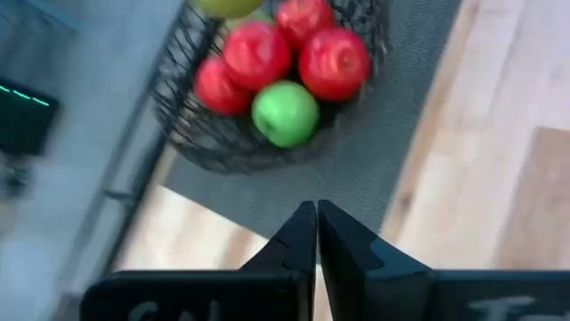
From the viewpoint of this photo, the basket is 433 mm away.
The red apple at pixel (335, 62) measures 80 mm across.
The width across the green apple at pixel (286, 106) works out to 80 mm.
